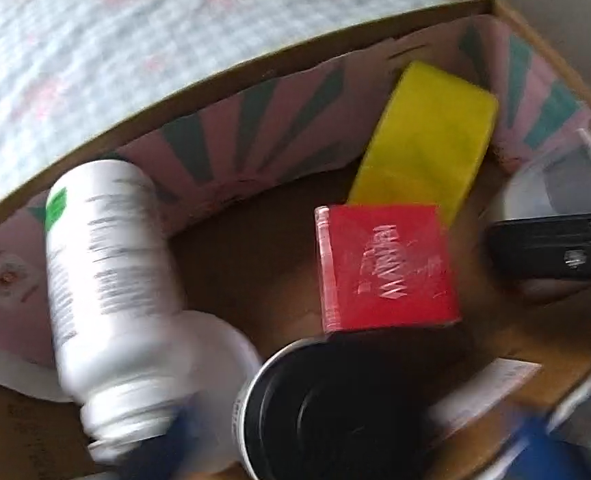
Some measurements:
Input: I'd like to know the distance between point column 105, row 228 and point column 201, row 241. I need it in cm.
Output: Approximately 9.9cm.
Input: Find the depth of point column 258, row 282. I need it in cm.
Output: Around 22.5cm.
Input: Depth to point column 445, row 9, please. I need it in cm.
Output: Its depth is about 17.6cm.
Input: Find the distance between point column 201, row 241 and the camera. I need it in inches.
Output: About 9.2in from the camera.
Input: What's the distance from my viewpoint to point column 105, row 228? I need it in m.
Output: 0.135m from the camera.
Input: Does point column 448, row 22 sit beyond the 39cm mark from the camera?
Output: No
